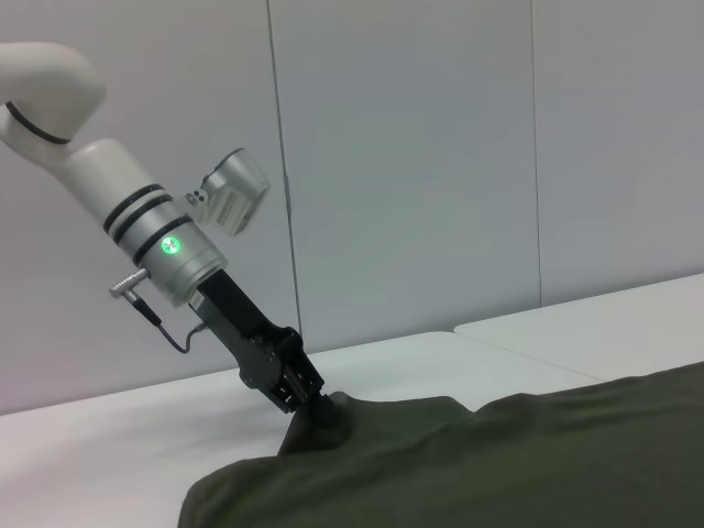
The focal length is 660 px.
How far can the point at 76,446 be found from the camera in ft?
1.97

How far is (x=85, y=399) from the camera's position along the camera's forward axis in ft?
2.41

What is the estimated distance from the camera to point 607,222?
1.05m

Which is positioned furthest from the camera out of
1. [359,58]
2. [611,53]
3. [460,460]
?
[611,53]

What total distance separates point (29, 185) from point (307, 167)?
308 mm

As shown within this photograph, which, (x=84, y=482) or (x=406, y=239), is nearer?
(x=84, y=482)

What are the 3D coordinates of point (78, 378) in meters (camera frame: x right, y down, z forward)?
(-0.308, 0.124, 0.739)

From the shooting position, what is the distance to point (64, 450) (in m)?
0.59

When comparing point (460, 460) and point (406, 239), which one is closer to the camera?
point (460, 460)

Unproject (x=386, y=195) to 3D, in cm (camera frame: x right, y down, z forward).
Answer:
(3.7, -9.3, 87.6)

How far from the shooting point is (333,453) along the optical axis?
0.52 meters

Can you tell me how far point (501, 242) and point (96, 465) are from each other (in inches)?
24.64

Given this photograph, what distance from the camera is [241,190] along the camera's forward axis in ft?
1.92

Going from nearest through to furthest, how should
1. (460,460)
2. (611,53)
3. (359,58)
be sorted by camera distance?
(460,460) < (359,58) < (611,53)

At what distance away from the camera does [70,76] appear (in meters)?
0.50

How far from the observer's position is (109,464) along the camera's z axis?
0.55 m

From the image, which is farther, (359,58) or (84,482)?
(359,58)

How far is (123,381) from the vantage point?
75.8 cm

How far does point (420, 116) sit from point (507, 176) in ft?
0.55

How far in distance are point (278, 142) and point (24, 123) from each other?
341 millimetres

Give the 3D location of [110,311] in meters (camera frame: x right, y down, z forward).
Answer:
(-0.276, 0.051, 0.746)

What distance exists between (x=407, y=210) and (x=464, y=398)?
0.33 meters

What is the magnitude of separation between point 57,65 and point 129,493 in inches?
12.52
